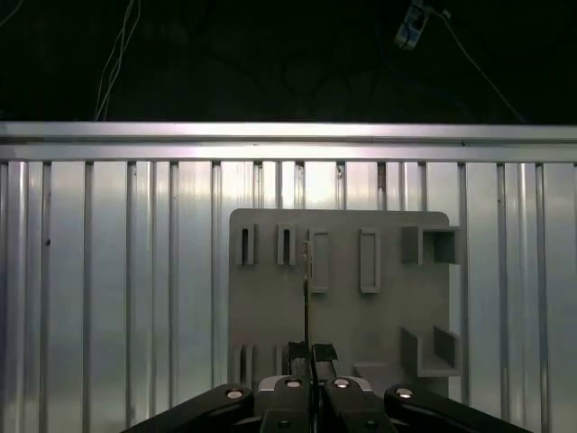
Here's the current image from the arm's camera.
Input: What's the z-distance of the gray holder plate near (271, 308) from the camera? Report lengths in cm.
Output: 33 centimeters
Input: How far does the camera sit from the spot at (537, 69)? Report lengths in cm.
Output: 123 centimeters
Input: From the viewpoint of this shot, is the spot at (27, 172) under 83 centimeters away?
Output: yes
Input: How far is the spot at (519, 55) from where the picture was taken? Report lengths in cm.
Output: 123 centimeters
Input: Give an estimate of the distance between the gray holder plate near (271, 308) and the spot at (537, 69). Report lengths in cm.
Output: 141 centimeters
